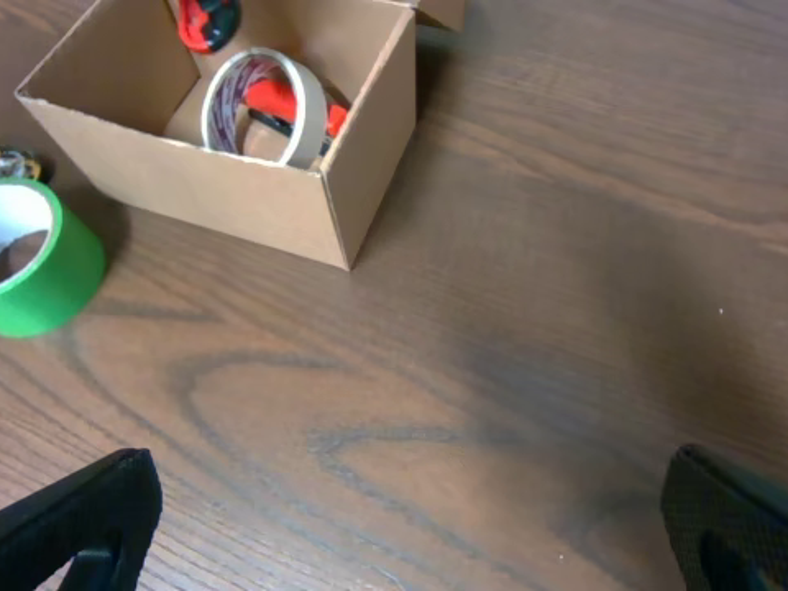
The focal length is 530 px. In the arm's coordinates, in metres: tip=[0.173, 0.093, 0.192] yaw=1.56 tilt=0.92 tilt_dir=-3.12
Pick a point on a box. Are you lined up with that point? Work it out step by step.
Box: at (114, 89)
Spot straight below the gripper: (424, 548)
Error right in the picture ≈ -0.205 m
Error up in the picture ≈ 0.273 m
Picture right, in the arm's axes = (cos(yaw), sin(yaw)) = (cos(1.56), sin(1.56)) = (0.011, 1.000)
Picture up, in the arm's axes = (-sin(yaw), cos(yaw)) = (-1.000, 0.011)
Move = error right × picture right + error up × picture up = -0.205 × (0.011, 1.000) + 0.273 × (-1.000, 0.011) = (-0.275, -0.202) m
Target = tip + move = (0.173, 0.093) + (-0.275, -0.202) = (-0.102, -0.109) m
Distance to move = √((-0.275)² + (-0.202)²) = 0.341 m
Lined up (within 0.02 m)? 0.341 ≥ 0.02, so no
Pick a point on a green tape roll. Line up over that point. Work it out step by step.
Green tape roll: at (9, 207)
Spot straight below the gripper: (424, 548)
Error right in the picture ≈ -0.268 m
Error up in the picture ≈ 0.195 m
Picture right, in the arm's axes = (cos(yaw), sin(yaw)) = (cos(1.56), sin(1.56)) = (0.011, 1.000)
Picture up, in the arm's axes = (-sin(yaw), cos(yaw)) = (-1.000, 0.011)
Move = error right × picture right + error up × picture up = -0.268 × (0.011, 1.000) + 0.195 × (-1.000, 0.011) = (-0.198, -0.266) m
Target = tip + move = (0.173, 0.093) + (-0.198, -0.266) = (-0.025, -0.173) m
Distance to move = √((-0.198)² + (-0.266)²) = 0.332 m
Already lined up (within 0.02 m)? 0.332 ≥ 0.02, so no
